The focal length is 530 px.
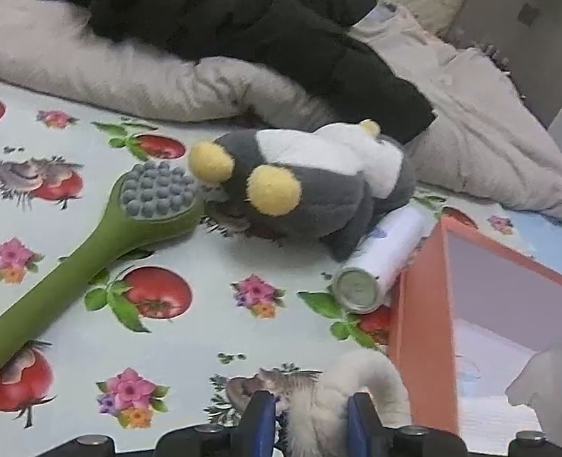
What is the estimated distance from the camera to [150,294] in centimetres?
48.9

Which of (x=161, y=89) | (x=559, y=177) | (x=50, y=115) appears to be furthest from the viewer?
(x=559, y=177)

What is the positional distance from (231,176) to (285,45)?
0.876ft

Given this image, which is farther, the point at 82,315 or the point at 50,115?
the point at 50,115

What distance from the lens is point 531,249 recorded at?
0.873 metres

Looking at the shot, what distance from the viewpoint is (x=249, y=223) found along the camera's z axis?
63.1cm

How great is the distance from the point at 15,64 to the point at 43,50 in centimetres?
4.7

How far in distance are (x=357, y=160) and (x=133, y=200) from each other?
0.905ft

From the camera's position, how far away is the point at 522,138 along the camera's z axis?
1154 mm

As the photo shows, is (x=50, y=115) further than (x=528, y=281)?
Yes

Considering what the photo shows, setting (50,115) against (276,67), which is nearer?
(50,115)

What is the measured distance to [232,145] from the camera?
0.596 metres

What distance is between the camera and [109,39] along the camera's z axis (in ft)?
2.499

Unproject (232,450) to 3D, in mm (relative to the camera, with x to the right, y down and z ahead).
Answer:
(-10, 45, 103)

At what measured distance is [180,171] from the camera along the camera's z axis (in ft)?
1.887

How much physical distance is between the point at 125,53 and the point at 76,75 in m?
0.092

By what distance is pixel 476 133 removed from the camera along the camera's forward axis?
3.349ft

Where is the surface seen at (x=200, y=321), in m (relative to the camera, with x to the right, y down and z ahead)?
(-0.075, 0.085, 0.485)

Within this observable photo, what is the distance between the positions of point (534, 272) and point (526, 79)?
188.5cm

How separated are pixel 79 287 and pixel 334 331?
10.21 inches

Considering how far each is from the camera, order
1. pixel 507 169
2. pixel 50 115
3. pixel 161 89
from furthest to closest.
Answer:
pixel 507 169
pixel 161 89
pixel 50 115

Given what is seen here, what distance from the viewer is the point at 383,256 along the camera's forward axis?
1.912 ft

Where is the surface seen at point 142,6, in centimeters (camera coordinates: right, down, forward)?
(-20.8, -33.4, 72.7)
